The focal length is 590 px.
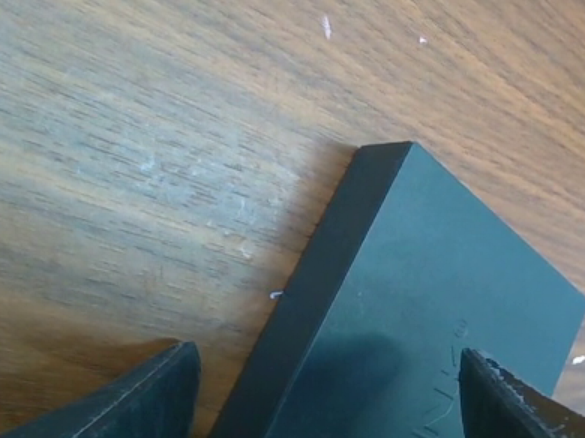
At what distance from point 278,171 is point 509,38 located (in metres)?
0.105

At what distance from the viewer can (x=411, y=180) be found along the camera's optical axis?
155 millimetres

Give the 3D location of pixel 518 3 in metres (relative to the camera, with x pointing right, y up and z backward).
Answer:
(0.081, 0.077, -0.207)

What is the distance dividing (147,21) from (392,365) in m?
0.106

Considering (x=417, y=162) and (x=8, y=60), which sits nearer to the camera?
(x=8, y=60)

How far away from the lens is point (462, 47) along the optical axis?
0.195 metres

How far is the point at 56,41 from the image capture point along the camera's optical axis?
13.8 cm

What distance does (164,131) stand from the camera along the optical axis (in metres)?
0.149

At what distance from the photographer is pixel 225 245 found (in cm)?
15.8

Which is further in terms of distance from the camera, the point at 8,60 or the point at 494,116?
the point at 494,116

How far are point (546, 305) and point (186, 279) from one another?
0.381ft

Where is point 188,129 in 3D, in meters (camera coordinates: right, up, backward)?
(-0.026, 0.022, -0.152)

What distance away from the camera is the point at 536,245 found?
21.8 cm

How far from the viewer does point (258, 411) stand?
0.473 ft

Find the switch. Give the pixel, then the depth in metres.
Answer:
(426,333), 0.160 metres

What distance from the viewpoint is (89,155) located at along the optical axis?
0.142m

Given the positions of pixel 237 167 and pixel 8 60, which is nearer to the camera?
pixel 8 60

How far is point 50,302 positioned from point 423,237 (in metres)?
0.094
